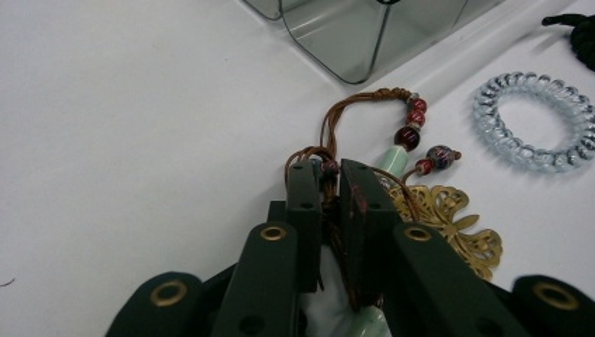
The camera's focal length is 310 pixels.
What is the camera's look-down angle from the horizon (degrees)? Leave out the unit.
60
